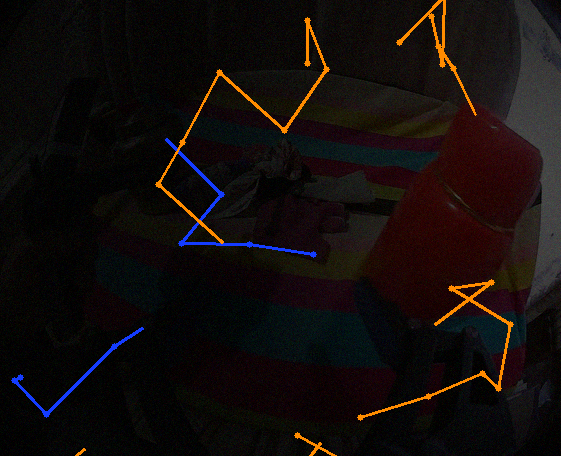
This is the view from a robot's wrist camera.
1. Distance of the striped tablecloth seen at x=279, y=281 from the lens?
Roughly 26.0cm.
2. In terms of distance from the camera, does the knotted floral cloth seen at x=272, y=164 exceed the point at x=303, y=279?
yes
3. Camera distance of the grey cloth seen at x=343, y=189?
The camera is 31.1cm from the grey cloth seen at x=343, y=189.
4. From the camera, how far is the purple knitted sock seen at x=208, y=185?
31.7cm.
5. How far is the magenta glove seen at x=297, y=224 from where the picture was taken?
The magenta glove seen at x=297, y=224 sits about 30.0cm away.
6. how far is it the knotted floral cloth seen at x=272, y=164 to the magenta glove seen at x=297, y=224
The distance is about 9.3cm.
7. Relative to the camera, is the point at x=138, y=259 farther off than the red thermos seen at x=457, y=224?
yes
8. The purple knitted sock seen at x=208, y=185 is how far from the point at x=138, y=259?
Somewhere around 16.0cm.
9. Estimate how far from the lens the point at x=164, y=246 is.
29.9cm.
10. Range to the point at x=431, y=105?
It's about 37.3cm away.
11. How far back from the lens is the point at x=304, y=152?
Its depth is about 45.9cm.
